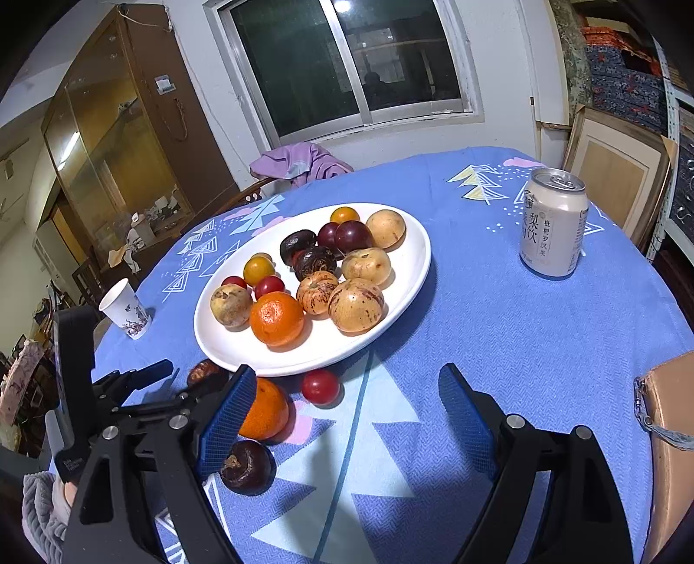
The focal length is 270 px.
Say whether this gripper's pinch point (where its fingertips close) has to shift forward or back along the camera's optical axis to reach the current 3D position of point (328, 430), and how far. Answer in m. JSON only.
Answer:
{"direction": "forward", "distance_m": 0.041}

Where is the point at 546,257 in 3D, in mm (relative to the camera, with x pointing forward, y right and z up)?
(189, 176, 34)

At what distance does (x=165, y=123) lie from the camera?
2.664ft

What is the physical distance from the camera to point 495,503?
0.136 feet

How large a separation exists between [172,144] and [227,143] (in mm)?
375

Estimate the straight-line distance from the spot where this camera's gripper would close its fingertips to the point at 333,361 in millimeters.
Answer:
44

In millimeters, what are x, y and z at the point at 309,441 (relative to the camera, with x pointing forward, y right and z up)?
(167, -27, -102)

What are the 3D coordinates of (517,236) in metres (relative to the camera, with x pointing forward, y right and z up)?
(0.256, 0.192, 0.067)

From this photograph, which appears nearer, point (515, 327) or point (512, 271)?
point (515, 327)

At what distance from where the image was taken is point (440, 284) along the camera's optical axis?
0.240 metres

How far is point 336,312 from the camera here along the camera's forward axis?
0.662 ft

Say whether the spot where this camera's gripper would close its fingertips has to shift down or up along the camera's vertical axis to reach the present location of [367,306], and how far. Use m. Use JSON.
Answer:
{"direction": "up", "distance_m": 0.029}

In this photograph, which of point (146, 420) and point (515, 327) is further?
point (515, 327)

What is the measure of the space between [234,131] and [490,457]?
5.214ft

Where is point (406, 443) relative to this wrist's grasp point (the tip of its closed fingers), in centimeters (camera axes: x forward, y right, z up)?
(1.9, 3.5, -5.7)

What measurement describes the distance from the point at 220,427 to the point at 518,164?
0.532 m

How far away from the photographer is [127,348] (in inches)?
12.75

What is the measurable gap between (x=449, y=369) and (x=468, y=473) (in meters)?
0.080

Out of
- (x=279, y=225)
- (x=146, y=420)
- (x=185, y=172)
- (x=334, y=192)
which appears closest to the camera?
(x=146, y=420)

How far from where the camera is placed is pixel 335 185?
489 millimetres

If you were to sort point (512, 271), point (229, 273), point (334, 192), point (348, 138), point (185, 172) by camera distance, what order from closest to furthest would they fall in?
point (512, 271) < point (229, 273) < point (334, 192) < point (185, 172) < point (348, 138)

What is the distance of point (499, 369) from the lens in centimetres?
16.3

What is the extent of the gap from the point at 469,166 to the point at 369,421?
0.446 m

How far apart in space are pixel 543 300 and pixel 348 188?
38.1cm

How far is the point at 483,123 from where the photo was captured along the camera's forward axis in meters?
0.979

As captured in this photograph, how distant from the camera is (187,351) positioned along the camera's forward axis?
27.4 centimetres

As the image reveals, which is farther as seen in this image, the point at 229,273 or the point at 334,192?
the point at 334,192
